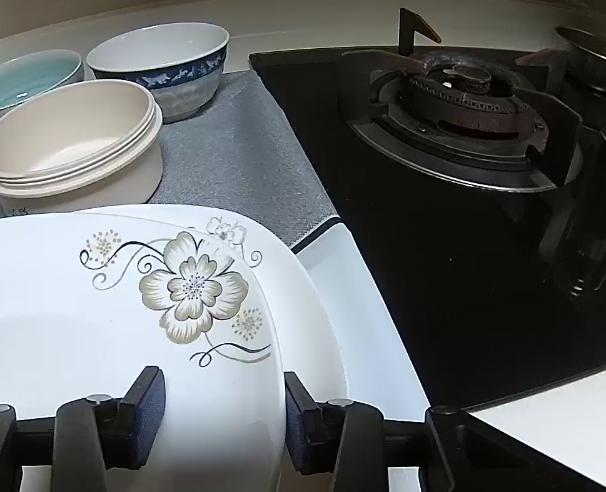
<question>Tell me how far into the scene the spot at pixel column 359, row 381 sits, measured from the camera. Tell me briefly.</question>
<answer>I'd estimate 172 millimetres.</answer>
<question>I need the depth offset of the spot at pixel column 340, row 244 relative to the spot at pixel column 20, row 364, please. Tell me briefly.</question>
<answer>By about 55 millimetres.</answer>
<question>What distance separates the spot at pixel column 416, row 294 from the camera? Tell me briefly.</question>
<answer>About 228 millimetres from the camera.</answer>
